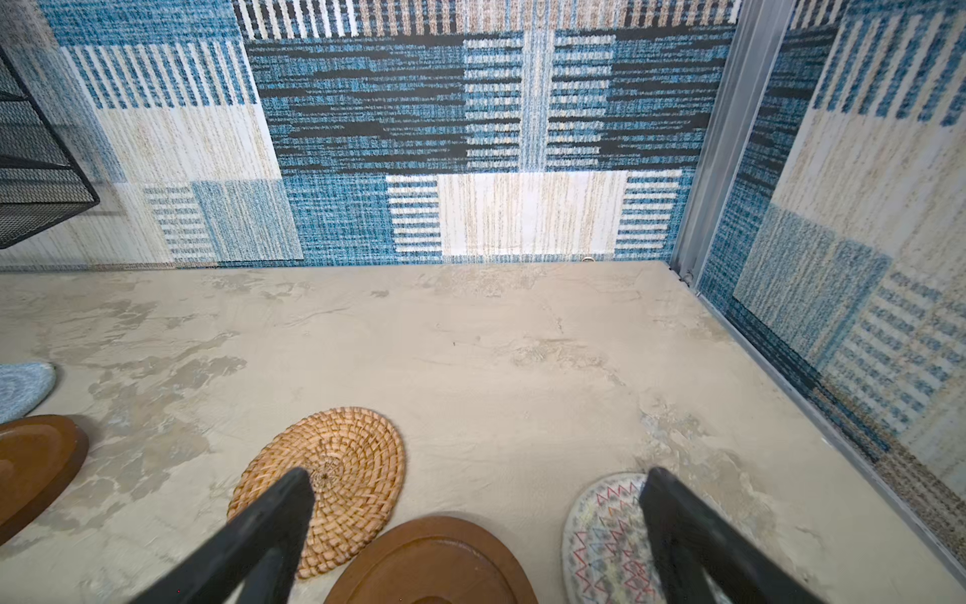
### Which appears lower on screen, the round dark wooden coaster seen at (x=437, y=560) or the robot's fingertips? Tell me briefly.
The round dark wooden coaster seen at (x=437, y=560) is lower in the 2D image.

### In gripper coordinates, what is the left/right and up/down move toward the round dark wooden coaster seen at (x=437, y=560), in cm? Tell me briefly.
You'd move 2.0 centimeters left and 11.2 centimeters down.

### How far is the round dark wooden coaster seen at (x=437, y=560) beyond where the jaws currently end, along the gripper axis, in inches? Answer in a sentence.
Along the gripper's pointing direction, the round dark wooden coaster seen at (x=437, y=560) lies ahead of the fingertips by 1.6 inches.

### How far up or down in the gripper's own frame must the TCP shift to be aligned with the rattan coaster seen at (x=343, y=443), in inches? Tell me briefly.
Go 4.2 inches down.

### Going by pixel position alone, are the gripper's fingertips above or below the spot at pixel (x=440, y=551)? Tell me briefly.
In the photo, the gripper's fingertips are above the spot at pixel (x=440, y=551).

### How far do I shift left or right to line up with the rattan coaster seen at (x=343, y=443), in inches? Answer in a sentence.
Measured left/right from the fingertips, the rattan coaster seen at (x=343, y=443) sits 3.6 inches left.

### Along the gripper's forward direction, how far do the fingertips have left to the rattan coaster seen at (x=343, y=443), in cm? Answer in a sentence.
The fingertips would come level with the rattan coaster seen at (x=343, y=443) after a forward move of 11.1 centimeters.

